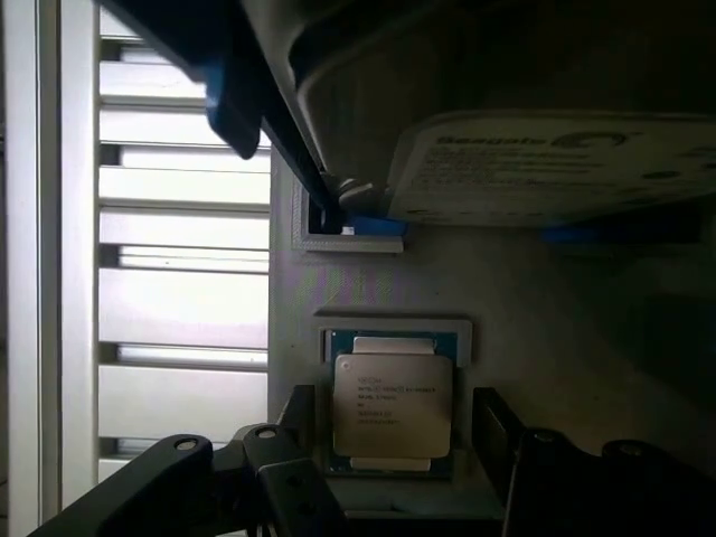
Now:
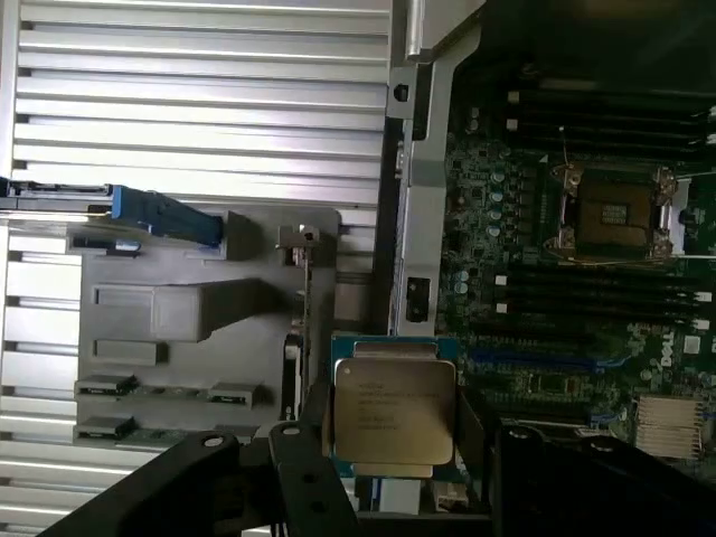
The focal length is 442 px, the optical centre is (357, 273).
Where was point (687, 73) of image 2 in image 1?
out of view
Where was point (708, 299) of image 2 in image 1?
out of view
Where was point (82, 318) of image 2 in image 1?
[275, 389]
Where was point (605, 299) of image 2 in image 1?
out of view
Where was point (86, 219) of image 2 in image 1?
out of view
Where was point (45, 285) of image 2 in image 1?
[181, 318]
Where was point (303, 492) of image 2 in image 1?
on the gripper
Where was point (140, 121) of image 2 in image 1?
out of view
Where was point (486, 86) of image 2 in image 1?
out of view
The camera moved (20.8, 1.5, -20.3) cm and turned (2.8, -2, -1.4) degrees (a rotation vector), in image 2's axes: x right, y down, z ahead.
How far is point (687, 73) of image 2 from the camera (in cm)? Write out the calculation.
Match in image 1: out of view, so can't triangulate
Depth ≈ 30.2 cm
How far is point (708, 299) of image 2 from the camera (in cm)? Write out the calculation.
Match in image 1: out of view, so can't triangulate
Depth ≈ 32.2 cm
